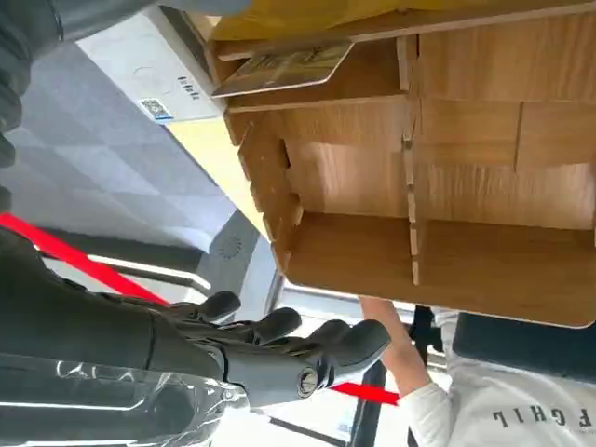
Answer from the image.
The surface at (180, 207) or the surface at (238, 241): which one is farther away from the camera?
the surface at (180, 207)

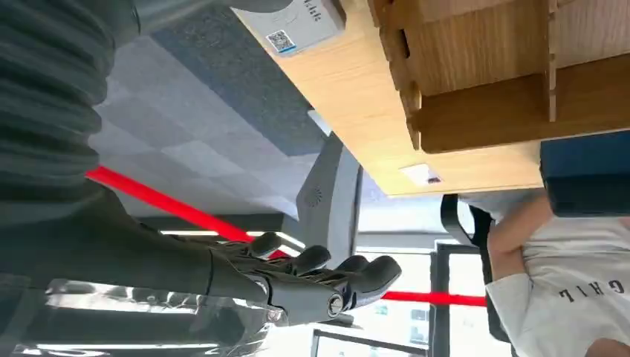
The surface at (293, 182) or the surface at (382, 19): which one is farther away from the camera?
the surface at (293, 182)

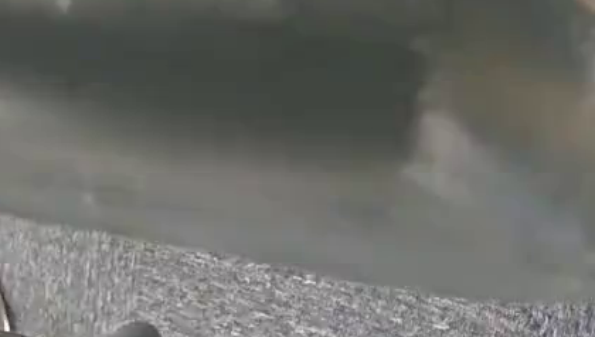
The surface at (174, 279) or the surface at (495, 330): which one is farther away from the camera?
the surface at (174, 279)

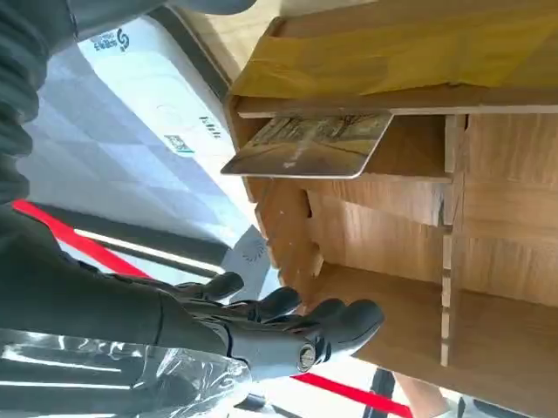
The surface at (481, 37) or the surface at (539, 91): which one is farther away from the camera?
the surface at (481, 37)

